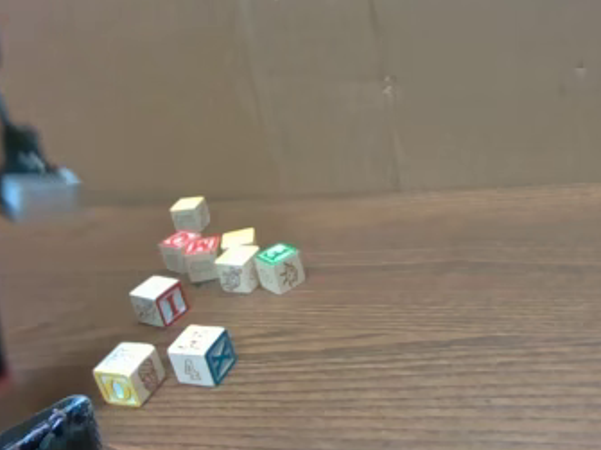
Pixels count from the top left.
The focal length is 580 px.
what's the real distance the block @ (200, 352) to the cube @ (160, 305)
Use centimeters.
9.9 centimeters
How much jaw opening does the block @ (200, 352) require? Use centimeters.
4.3 centimeters
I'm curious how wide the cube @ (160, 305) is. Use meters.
0.044 meters
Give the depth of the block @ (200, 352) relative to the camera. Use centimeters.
39.1 centimeters
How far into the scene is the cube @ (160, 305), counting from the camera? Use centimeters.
47.0 centimeters
